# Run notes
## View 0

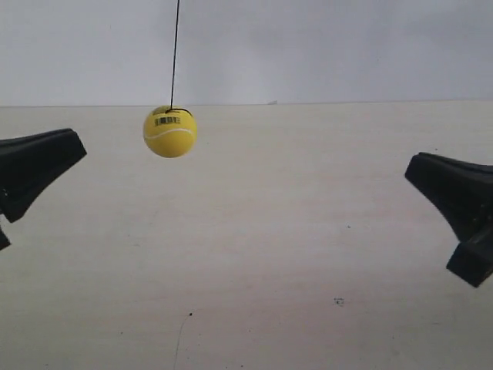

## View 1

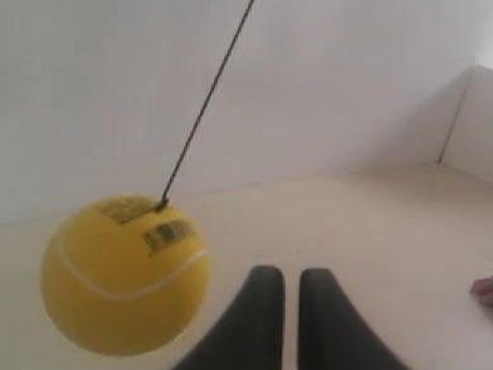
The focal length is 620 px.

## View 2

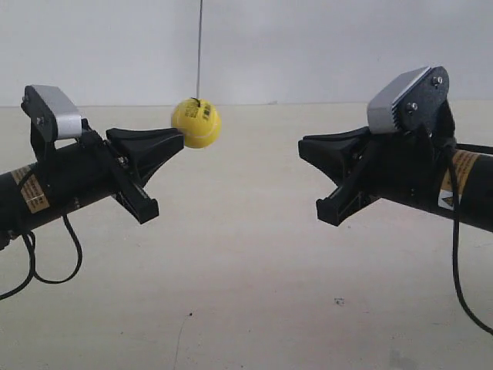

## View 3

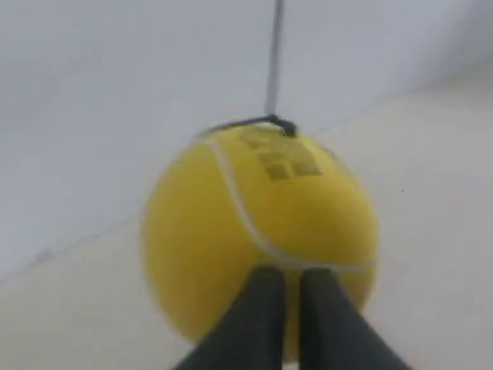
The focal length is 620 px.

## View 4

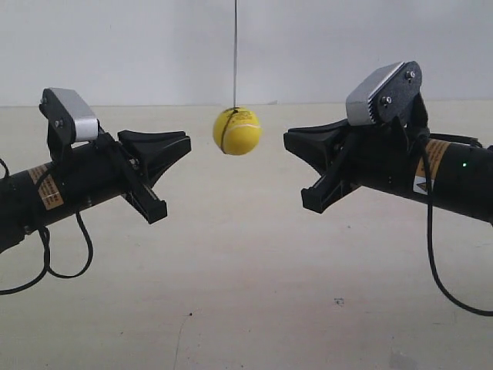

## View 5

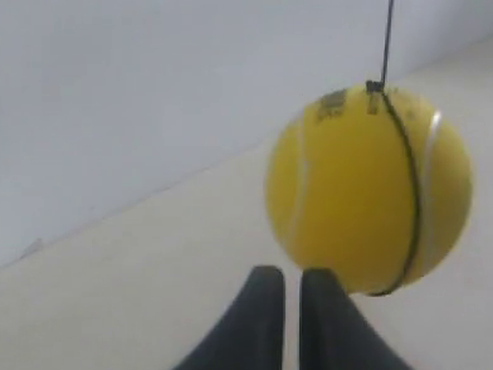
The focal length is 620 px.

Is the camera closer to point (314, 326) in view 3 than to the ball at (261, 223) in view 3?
yes
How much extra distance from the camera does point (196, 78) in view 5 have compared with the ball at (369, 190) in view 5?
around 45.0 centimeters
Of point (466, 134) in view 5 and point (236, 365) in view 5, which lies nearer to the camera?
point (236, 365) in view 5
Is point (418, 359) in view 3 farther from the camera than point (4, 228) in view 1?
no
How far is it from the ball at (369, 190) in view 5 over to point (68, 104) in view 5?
around 40.1 centimeters
